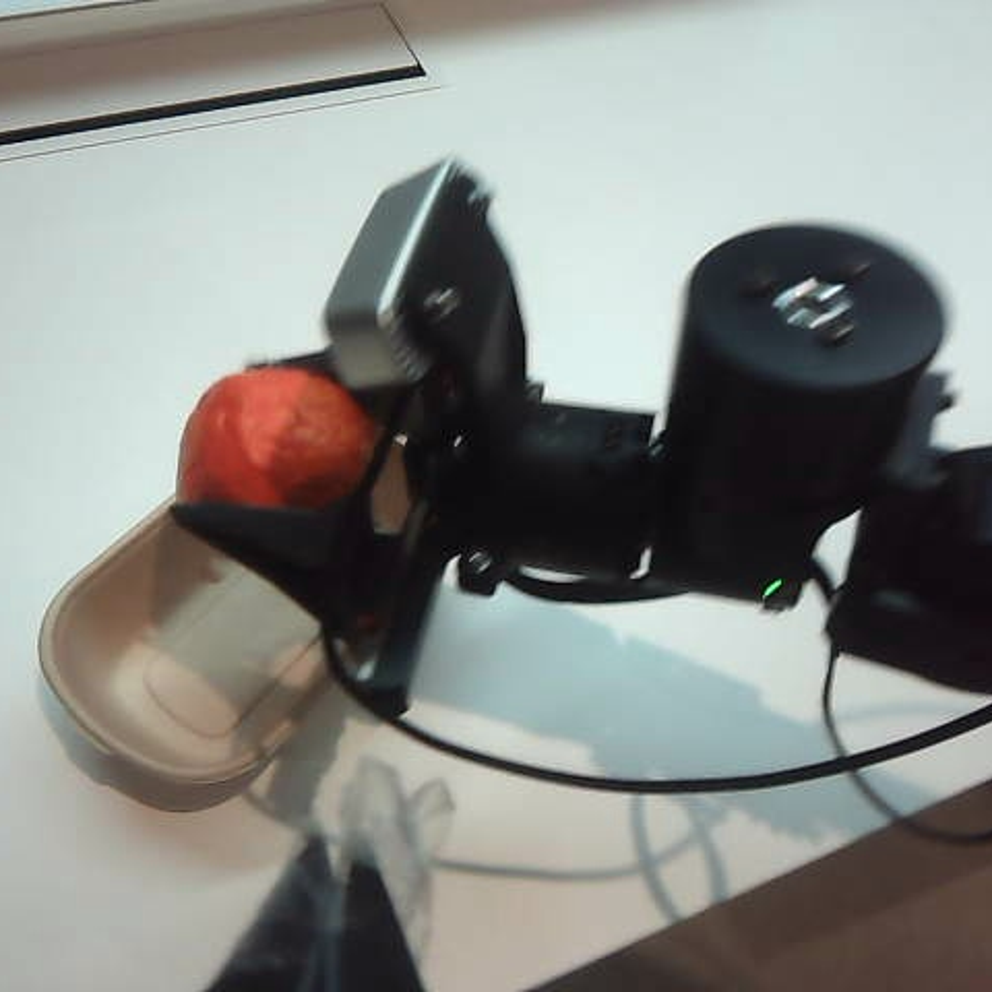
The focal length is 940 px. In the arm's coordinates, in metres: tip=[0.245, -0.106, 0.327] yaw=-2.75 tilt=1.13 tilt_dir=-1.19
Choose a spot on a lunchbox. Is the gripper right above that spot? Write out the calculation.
Lunchbox: at (149, 693)
Where the gripper would land: below the picture
Error right in the picture ≈ -0.101 m
Error up in the picture ≈ 0.148 m
Picture right, in the arm's axes = (cos(yaw), sin(yaw)) = (cos(-2.75), sin(-2.75)) = (-0.924, -0.382)
Picture up, in the arm's axes = (-sin(yaw), cos(yaw)) = (0.382, -0.924)
Move = error right × picture right + error up × picture up = -0.101 × (-0.924, -0.382) + 0.148 × (0.382, -0.924) = (0.150, -0.098) m
Target = tip + move = (0.245, -0.106) + (0.150, -0.098) = (0.395, -0.204) m
Distance to move = √(0.150² + (-0.098)²) = 0.179 m
Lined up (within 0.02 m)? 0.179 ≥ 0.02, so no
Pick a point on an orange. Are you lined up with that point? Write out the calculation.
Orange: at (273, 439)
Where the gripper would land: below the picture
Error right in the picture ≈ -0.039 m
Error up in the picture ≈ 0.176 m
Picture right, in the arm's axes = (cos(yaw), sin(yaw)) = (cos(-2.75), sin(-2.75)) = (-0.924, -0.382)
Picture up, in the arm's axes = (-sin(yaw), cos(yaw)) = (0.382, -0.924)
Move = error right × picture right + error up × picture up = -0.039 × (-0.924, -0.382) + 0.176 × (0.382, -0.924) = (0.103, -0.148) m
Target = tip + move = (0.245, -0.106) + (0.103, -0.148) = (0.348, -0.254) m
Distance to move = √(0.103² + (-0.148)²) = 0.180 m
Lined up (within 0.02 m)? 0.180 ≥ 0.02, so no
